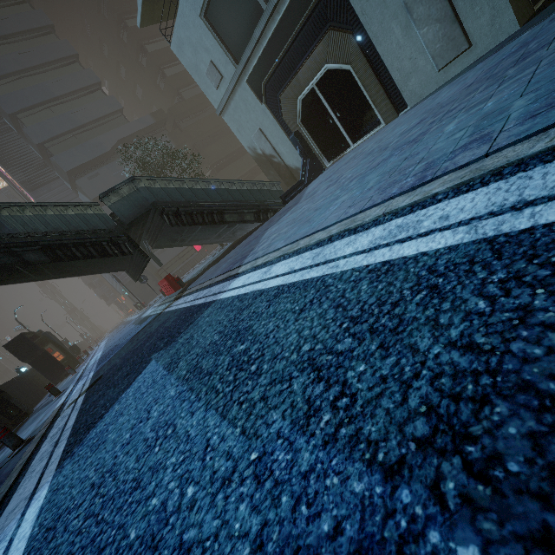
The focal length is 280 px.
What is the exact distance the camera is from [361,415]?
101 cm

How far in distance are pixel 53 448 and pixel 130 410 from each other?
210 centimetres

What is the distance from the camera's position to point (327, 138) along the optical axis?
1303cm

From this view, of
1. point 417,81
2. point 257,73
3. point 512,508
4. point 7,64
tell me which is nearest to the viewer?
point 512,508

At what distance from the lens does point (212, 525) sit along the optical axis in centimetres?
105

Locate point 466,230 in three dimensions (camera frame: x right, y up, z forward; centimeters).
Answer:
(103, 26, 152)

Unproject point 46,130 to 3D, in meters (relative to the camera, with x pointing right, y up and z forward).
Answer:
(-21.08, 13.41, 25.31)

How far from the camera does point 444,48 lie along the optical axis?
333 inches

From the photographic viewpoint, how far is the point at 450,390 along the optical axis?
868 millimetres

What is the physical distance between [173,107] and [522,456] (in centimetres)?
3831

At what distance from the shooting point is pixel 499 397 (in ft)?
2.51

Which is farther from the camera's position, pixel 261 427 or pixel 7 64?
pixel 7 64

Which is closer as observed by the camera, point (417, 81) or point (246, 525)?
point (246, 525)

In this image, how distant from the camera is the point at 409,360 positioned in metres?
1.07

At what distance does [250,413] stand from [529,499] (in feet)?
3.77

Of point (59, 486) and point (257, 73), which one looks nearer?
point (59, 486)

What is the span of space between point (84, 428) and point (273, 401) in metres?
3.59

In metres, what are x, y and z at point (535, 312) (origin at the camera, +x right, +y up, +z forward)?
(0.83, -0.11, 0.89)

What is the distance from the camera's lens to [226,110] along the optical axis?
15617mm

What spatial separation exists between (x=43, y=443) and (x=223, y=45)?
16.2 metres

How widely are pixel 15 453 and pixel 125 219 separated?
6608mm

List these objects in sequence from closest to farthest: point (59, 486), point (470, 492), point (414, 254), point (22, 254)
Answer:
point (470, 492), point (414, 254), point (59, 486), point (22, 254)

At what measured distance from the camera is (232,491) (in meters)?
1.12
